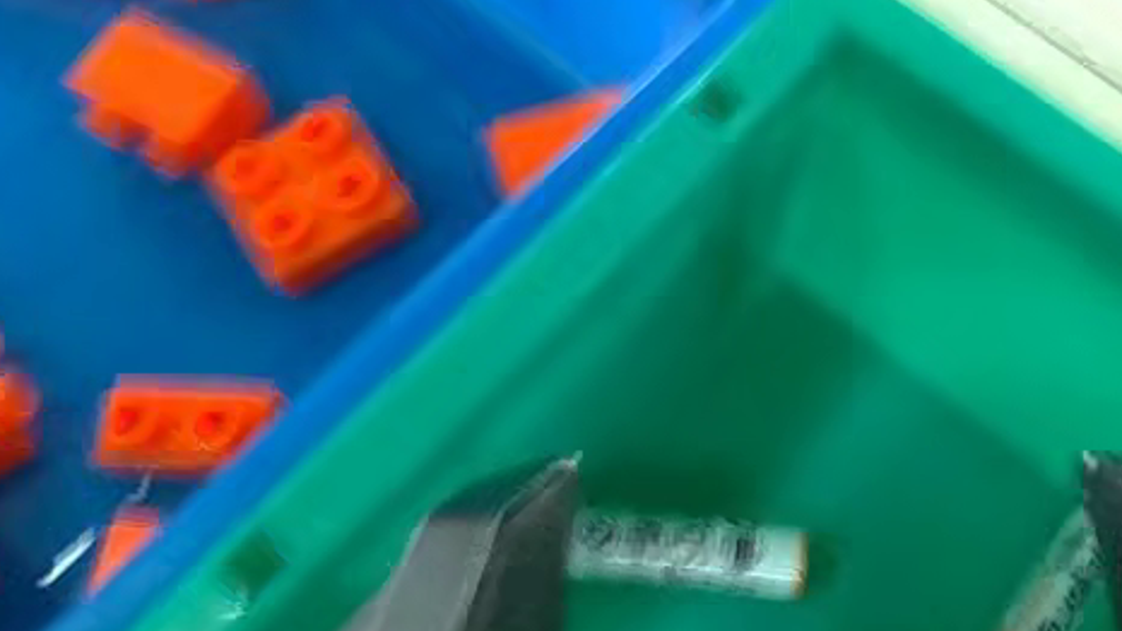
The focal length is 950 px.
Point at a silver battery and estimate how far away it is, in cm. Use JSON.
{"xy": [615, 545], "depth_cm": 18.9}
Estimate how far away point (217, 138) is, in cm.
19.8
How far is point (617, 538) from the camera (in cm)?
18.9
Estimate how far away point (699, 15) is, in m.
0.190
